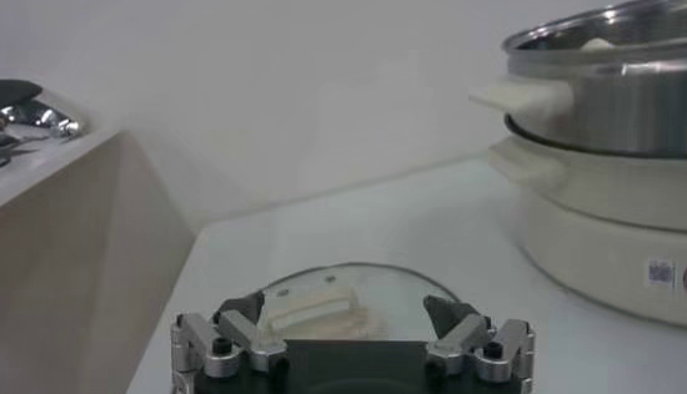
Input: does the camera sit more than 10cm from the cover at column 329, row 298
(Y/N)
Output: Y.
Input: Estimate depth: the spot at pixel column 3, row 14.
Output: 56.4cm.
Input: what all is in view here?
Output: A cream electric cooker with a steel steamer pot on top, a clear lid with a cream handle, a white countertop, and some shiny metal items on a ledge at left.
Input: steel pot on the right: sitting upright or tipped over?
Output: upright
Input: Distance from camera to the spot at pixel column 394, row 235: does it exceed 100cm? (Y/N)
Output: N.
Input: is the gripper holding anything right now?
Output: No, the jaws are open and nothing is clearly gripped between them.
